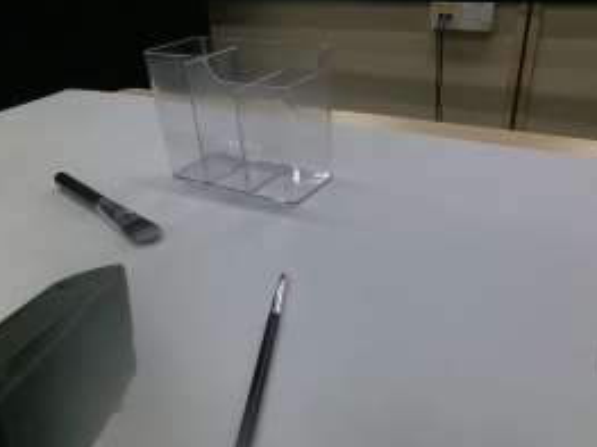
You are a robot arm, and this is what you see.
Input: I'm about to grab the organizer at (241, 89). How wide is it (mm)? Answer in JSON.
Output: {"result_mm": 132}
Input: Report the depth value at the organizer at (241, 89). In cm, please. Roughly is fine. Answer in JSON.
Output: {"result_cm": 33}
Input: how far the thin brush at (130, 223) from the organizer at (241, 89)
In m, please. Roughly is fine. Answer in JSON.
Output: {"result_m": 0.12}
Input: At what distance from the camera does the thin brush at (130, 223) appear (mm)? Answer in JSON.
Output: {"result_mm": 327}
